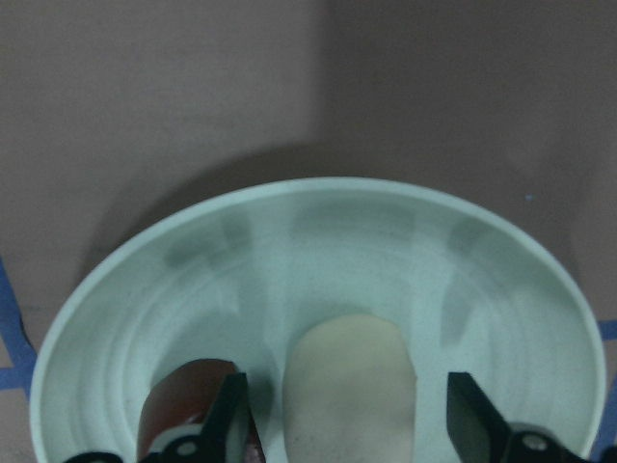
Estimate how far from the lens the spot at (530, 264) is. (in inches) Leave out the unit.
5.5
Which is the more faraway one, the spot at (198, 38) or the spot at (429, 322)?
spot at (429, 322)
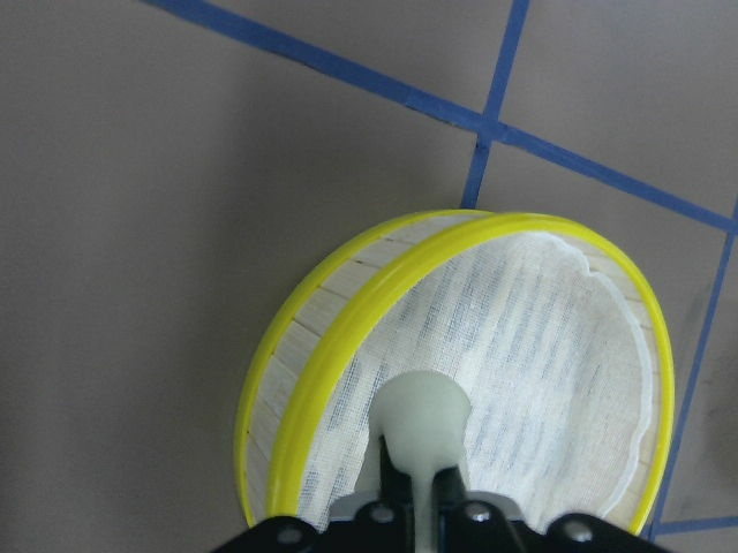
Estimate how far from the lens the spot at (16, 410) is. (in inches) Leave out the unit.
7.8
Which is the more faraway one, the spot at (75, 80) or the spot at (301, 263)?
spot at (301, 263)
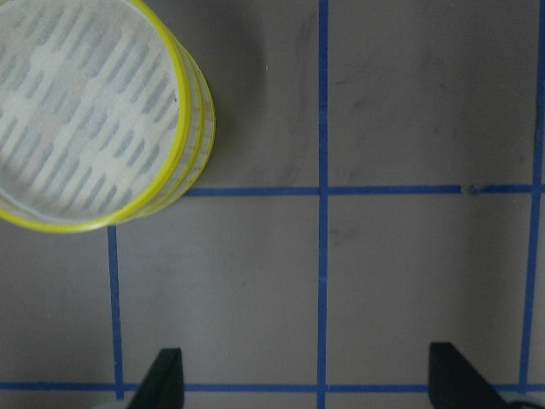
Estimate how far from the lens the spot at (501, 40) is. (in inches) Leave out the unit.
16.9
